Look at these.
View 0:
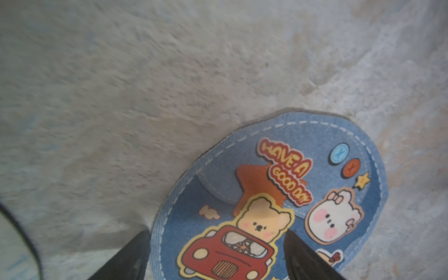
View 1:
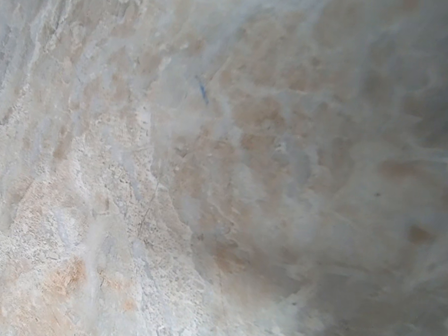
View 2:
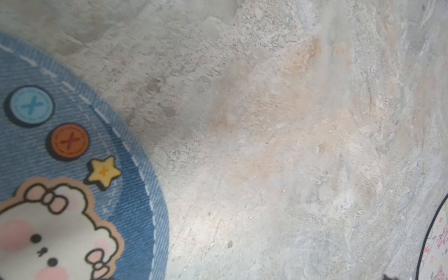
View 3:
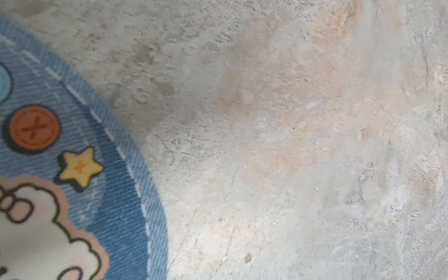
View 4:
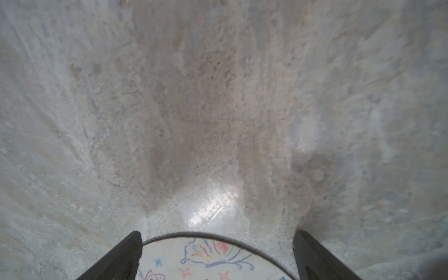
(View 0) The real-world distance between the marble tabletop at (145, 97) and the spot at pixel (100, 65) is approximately 0.7 inches.
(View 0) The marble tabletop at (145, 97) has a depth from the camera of 2.6 inches.
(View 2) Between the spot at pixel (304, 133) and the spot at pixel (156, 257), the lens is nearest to the spot at pixel (156, 257).
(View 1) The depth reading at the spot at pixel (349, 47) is 4.6 inches.
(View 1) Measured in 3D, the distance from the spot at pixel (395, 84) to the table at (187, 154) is 2.6 inches.
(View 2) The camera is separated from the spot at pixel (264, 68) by 5.9 inches.
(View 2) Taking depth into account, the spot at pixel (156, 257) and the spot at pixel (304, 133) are 4.2 inches apart.
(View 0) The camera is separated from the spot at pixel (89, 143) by 2.7 inches.
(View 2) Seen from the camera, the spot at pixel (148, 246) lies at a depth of 5.4 inches.
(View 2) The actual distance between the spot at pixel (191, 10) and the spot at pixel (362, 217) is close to 7.8 inches.
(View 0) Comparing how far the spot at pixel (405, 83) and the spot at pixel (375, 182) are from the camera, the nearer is the spot at pixel (405, 83).
